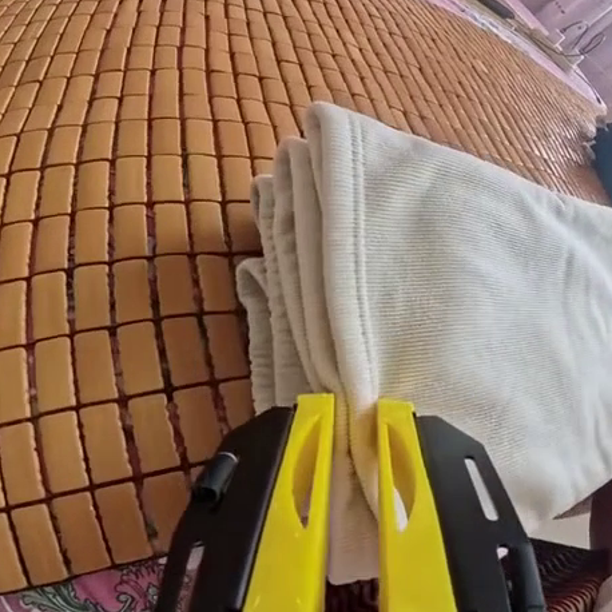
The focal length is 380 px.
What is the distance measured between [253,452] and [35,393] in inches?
5.80

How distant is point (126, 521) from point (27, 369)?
9.5 centimetres

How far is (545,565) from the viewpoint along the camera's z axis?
0.284 metres

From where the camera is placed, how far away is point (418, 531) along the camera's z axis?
6.5cm

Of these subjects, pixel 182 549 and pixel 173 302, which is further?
pixel 173 302

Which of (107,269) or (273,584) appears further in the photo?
(107,269)

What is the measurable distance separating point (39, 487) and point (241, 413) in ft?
0.373

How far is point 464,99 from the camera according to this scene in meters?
0.484

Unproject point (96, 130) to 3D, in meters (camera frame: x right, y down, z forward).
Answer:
(-0.153, -0.134, 0.245)

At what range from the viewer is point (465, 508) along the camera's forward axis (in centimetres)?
7.0

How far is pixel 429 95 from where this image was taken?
0.447 meters

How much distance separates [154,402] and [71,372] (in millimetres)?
49

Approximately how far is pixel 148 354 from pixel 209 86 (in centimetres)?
24.5

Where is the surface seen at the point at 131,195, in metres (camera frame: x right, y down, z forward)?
(-0.112, -0.074, 0.231)

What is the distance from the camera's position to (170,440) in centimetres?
17.7

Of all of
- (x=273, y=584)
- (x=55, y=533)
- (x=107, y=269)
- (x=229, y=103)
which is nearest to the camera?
(x=273, y=584)

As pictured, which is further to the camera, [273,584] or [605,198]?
[605,198]

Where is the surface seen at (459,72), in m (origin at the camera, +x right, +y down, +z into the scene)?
(0.223, -0.385, 0.522)

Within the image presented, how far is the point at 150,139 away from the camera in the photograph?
255 millimetres

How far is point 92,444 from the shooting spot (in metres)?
0.165

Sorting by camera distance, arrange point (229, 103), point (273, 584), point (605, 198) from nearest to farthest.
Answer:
point (273, 584) < point (229, 103) < point (605, 198)

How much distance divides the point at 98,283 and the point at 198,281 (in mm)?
58

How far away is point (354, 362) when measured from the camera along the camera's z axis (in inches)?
5.16
